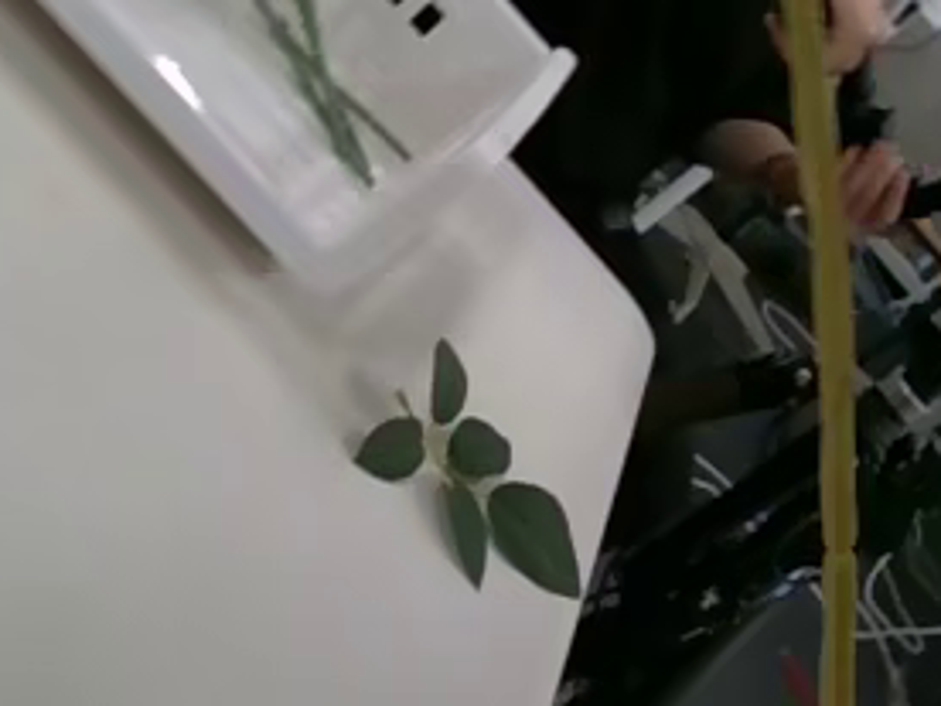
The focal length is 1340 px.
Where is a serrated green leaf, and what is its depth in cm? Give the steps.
Position in the image: (533, 533)
Edges: (520, 487), (543, 586)
Size in the image = sqrt((543 - 520)^2 + (586 - 487)^2) = 102 px
True size ≈ 4.9 cm
Distance = focal length * true size / size in the image = 1340 * 4.9 / 102 = 64.4 cm
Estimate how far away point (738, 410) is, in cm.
110.1
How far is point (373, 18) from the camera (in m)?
0.83
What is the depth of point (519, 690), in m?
0.58
